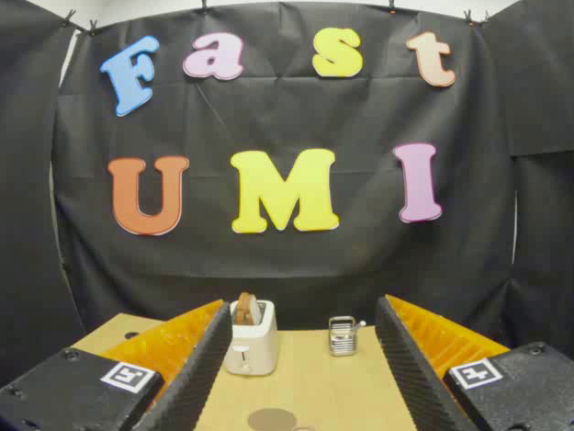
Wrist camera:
Compared with point <356, 283>, is the wooden table at <348, 405> closer to the camera? yes
Where in the image do you see a white toaster, and how far from the camera (in inches)? <252, 345>, 23.4 in
Quick one: depth of point <476, 167>? about 37.3 in
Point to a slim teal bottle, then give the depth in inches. I can't see the slim teal bottle here.
